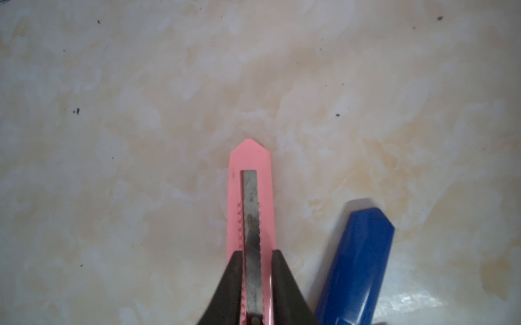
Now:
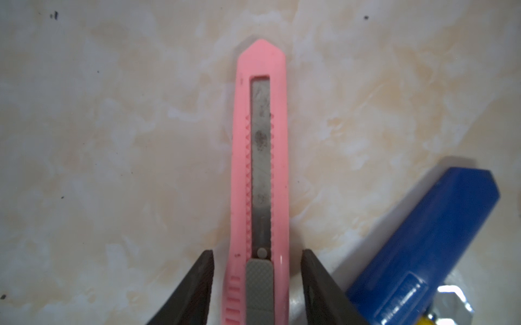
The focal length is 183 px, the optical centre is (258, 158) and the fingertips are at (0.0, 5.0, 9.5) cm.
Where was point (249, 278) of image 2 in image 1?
out of view
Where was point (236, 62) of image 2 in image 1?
[228, 157]
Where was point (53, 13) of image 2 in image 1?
[75, 109]
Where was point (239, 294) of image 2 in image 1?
out of view
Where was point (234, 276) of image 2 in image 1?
out of view
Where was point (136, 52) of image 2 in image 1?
[144, 143]
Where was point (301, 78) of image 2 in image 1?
[285, 165]
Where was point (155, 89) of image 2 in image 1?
[161, 173]
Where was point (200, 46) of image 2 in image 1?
[199, 138]
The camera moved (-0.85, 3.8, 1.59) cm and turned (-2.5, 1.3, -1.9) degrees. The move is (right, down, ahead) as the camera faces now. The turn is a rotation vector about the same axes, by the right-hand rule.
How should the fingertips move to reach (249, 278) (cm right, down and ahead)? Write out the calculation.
Same point in image 1: out of view, so can't triangulate
Estimated depth ≈ 8.6 cm
Right of the camera ≈ -0.4 cm
Down from the camera ≈ 5.3 cm
From the fingertips = (right, down, depth) − fingertips = (-0.4, 5.3, 8.6) − (0.0, 5.0, 9.5) = (-0.4, 0.3, -0.9) cm
Between the fingers? yes
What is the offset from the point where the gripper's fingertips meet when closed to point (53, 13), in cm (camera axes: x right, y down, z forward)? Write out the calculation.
Same point in image 1: (75, 109)
Lens distortion: small
With the camera's turn undone = (75, 109) rotated by (2.5, -1.3, 1.9) degrees = (66, 93)
Parallax in y = 93 − 13 = 80 px
Pixels from centre = 93 − 158 = -65 px
Depth = (focal length × move down − pixels from centre × move ahead) / parallax = (183 × 3.8 − (-65) × 1.59) / 80 = (695.4 − (-103.35)) / 80 = 798.75 / 80 = 10.0 cm
Right of the camera ≈ -11.2 cm
Down from the camera ≈ -7.4 cm
From the fingertips = (right, down, depth) − fingertips = (-11.2, -7.4, 10.0) − (0.0, 5.0, 9.5) = (-11.2, -12.4, 0.5) cm
Between the fingers? no
